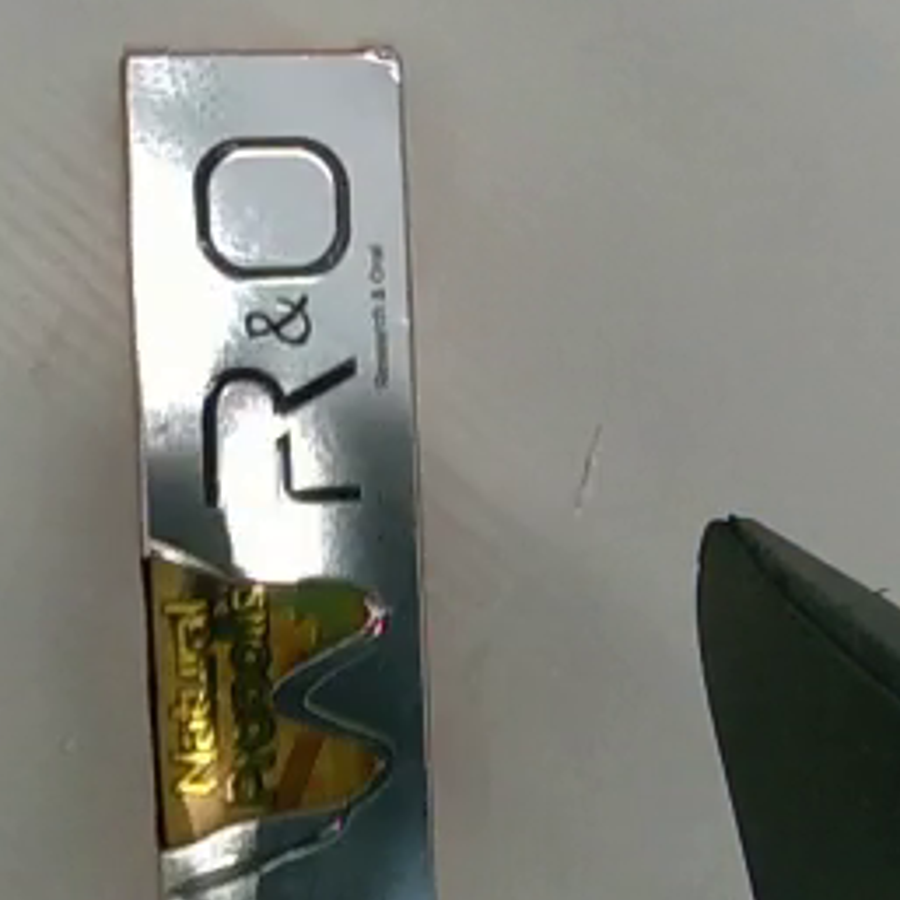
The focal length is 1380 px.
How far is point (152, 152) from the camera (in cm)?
22.4
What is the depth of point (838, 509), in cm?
28.6
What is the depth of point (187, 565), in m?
0.22
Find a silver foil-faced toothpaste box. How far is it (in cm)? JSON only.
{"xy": [264, 155], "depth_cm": 22.7}
